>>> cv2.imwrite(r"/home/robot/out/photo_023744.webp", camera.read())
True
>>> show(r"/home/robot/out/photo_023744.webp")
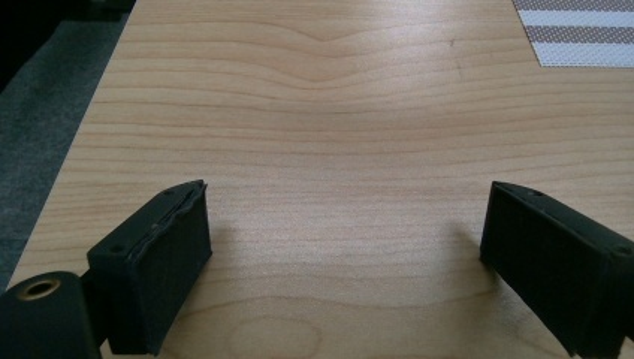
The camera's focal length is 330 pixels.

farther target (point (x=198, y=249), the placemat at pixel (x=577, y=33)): placemat at pixel (x=577, y=33)
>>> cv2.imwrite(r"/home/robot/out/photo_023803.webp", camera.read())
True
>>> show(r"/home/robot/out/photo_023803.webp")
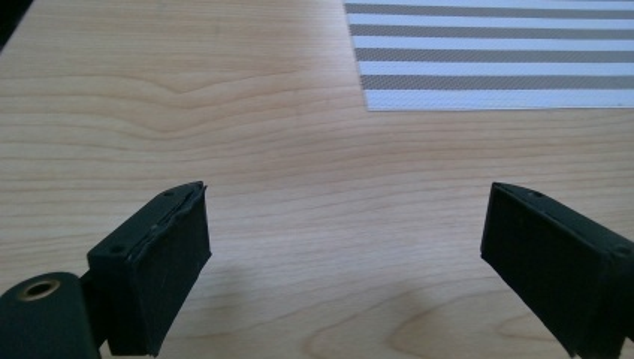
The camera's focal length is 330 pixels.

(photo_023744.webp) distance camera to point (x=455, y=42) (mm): 142
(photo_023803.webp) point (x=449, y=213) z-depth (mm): 136
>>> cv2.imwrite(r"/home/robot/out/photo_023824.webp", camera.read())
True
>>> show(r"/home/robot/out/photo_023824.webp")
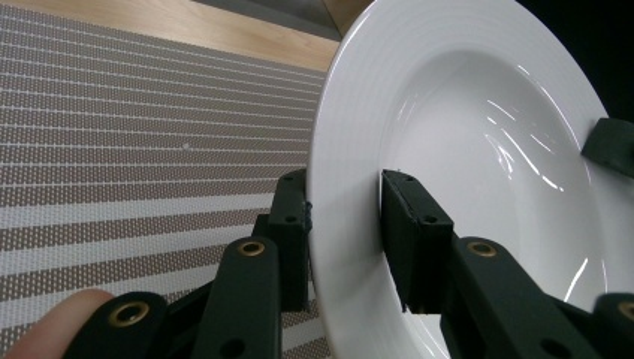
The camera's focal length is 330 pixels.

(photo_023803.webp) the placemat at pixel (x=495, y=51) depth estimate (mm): 194
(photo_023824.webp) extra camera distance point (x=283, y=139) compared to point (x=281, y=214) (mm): 198
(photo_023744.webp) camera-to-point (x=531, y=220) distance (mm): 72
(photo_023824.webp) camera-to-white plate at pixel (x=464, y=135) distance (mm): 166
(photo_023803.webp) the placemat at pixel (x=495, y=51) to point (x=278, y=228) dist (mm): 170
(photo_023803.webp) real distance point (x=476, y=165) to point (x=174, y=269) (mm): 134
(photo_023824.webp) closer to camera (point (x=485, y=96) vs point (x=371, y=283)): point (x=371, y=283)
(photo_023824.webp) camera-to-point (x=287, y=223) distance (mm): 75
